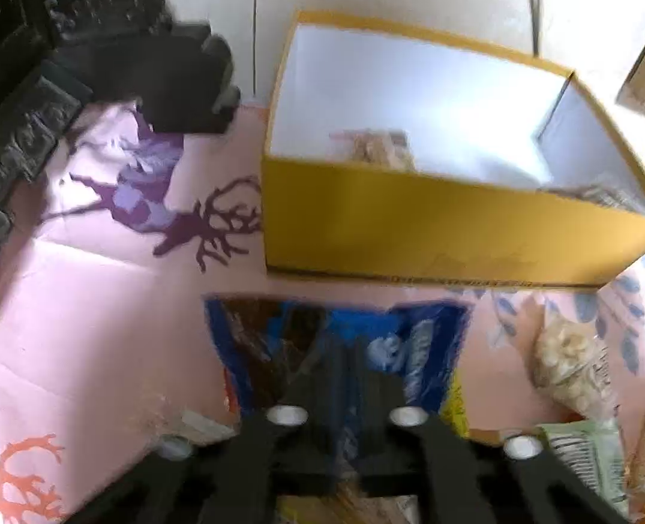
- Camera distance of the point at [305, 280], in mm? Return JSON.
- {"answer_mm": 278}
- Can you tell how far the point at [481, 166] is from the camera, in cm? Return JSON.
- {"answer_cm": 36.6}
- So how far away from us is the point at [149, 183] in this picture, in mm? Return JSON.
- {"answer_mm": 313}
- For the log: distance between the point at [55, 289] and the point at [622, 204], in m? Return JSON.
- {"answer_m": 0.454}
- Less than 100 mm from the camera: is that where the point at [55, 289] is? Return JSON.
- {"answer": false}
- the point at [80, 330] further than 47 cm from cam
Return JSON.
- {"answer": false}
